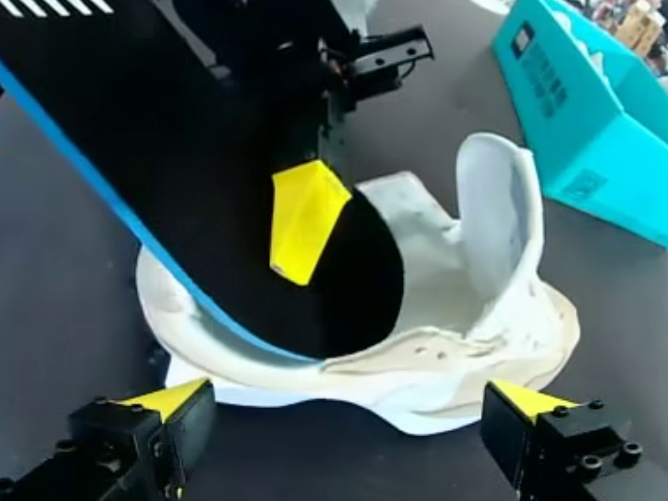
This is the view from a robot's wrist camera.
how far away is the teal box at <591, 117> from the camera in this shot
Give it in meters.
approximately 0.291 meters
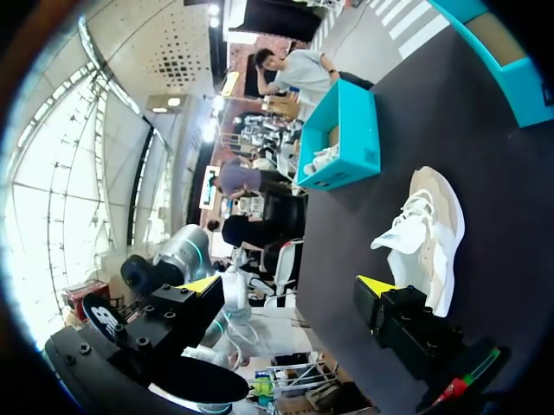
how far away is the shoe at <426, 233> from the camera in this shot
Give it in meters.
approximately 0.209 meters
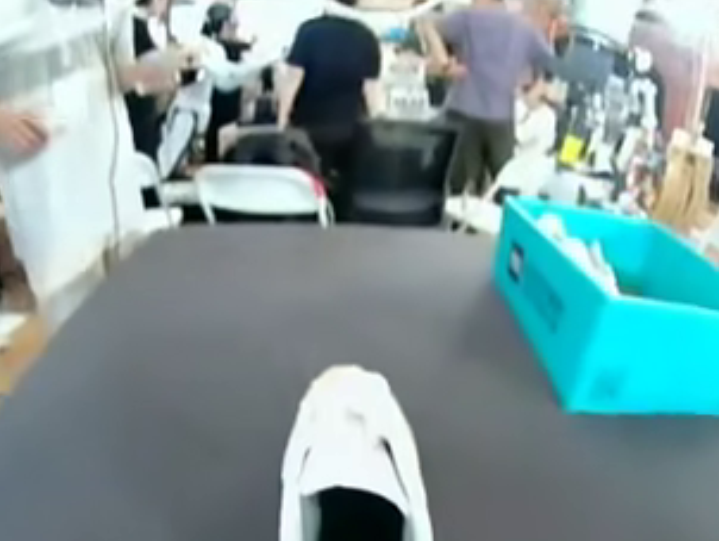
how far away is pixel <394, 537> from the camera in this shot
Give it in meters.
approximately 0.282 meters
